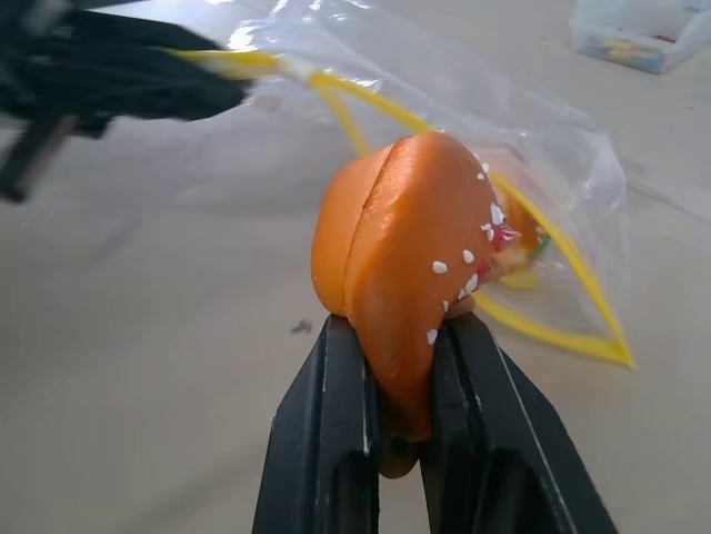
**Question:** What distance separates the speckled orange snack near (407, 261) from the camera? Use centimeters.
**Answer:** Approx. 6.8 centimetres

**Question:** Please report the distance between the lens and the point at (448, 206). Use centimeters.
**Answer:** Approx. 7.5 centimetres

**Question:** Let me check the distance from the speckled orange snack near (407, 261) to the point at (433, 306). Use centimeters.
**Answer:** Approx. 0.8 centimetres

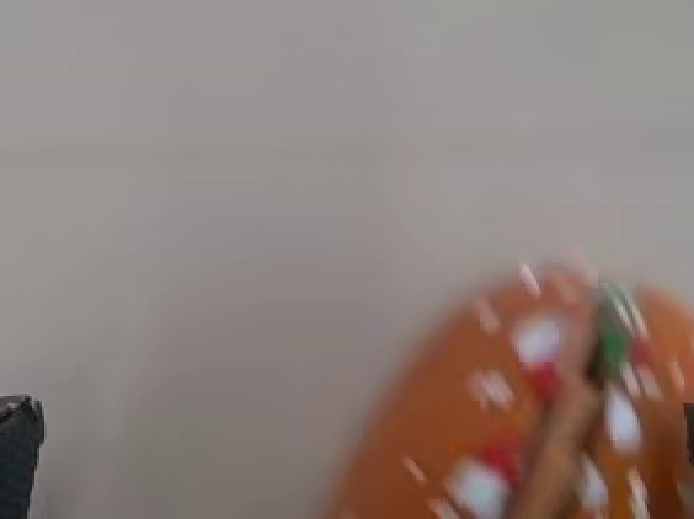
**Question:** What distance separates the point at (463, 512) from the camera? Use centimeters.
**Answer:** Approx. 9.8 centimetres

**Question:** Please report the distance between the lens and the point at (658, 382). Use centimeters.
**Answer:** Approx. 11.4 centimetres

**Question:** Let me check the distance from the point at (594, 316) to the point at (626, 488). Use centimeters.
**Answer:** Approx. 2.4 centimetres

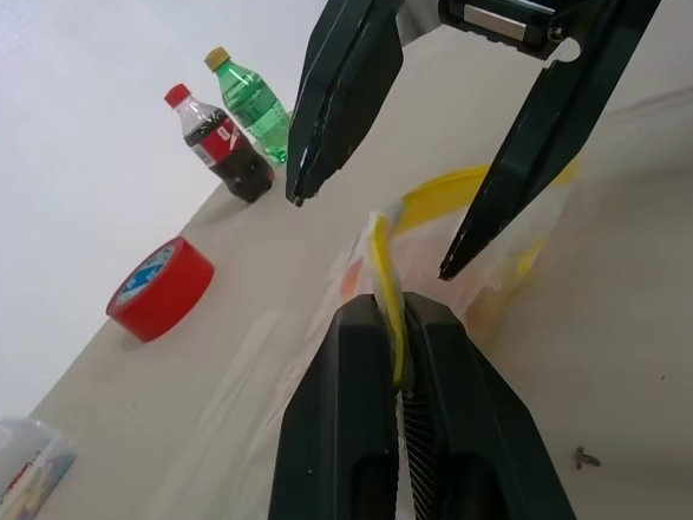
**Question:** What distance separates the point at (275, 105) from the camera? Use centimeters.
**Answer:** Approx. 59.2 centimetres

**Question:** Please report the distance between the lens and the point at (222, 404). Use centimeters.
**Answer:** Approx. 29.9 centimetres

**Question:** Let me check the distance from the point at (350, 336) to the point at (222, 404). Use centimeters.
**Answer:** Approx. 25.2 centimetres

